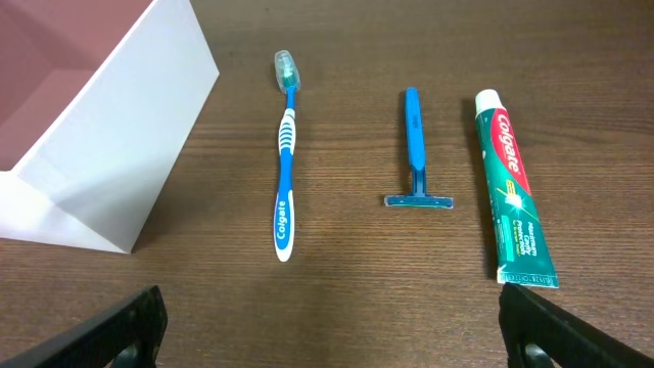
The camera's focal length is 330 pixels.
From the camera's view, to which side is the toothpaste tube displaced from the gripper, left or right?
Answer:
right
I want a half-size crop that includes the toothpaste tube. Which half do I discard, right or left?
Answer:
left
